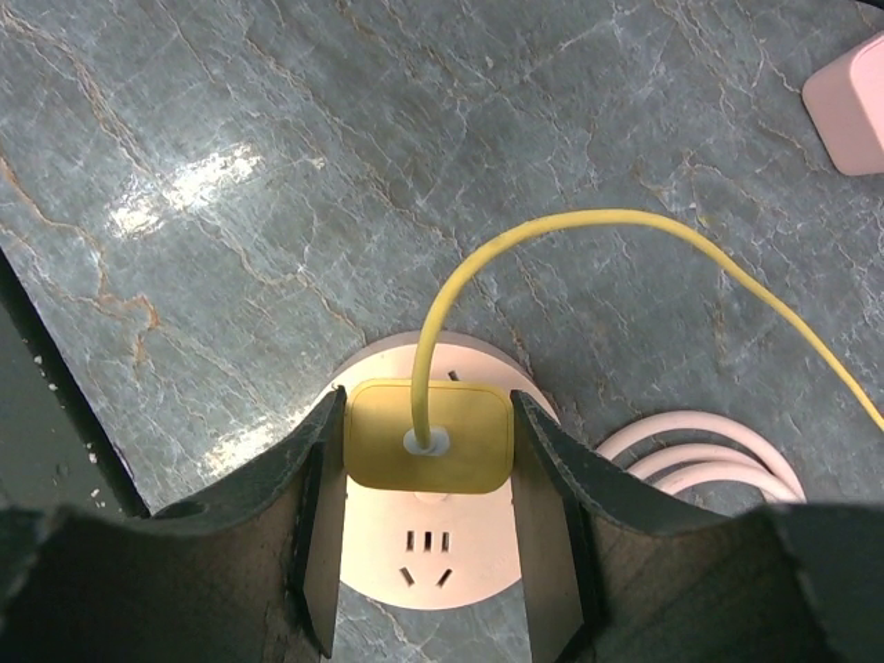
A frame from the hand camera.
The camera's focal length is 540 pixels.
(1) Suppose the image is mirrored top-to-bottom; is the round pink socket located at (431, 560) then positioned higher in it than the yellow plug located at (430, 439)?
A: yes
B: no
Solution: A: yes
(2) If the camera faces along -z, as in OpenGL, which would have the smaller z coordinate, the yellow plug located at (430, 439) or the round pink socket located at (431, 560)?
A: the round pink socket
B: the yellow plug
Solution: A: the round pink socket
(3) Applying a synthetic depth-of-field filter focused right near the lens, which would lose less detail, the round pink socket located at (431, 560) or the yellow plug located at (430, 439)?
A: the round pink socket
B: the yellow plug
Solution: B: the yellow plug
